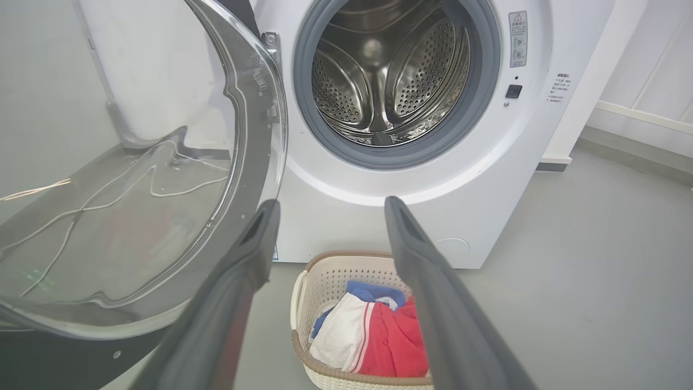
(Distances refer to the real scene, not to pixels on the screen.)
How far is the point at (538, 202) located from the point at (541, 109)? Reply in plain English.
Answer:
The distance separating the point at (538, 202) and the point at (541, 109) is roughly 72.2cm.
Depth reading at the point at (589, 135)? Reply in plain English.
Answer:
The camera is separated from the point at (589, 135) by 152.5cm.
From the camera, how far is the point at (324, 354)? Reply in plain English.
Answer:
The photo places the point at (324, 354) at a depth of 48.7cm.
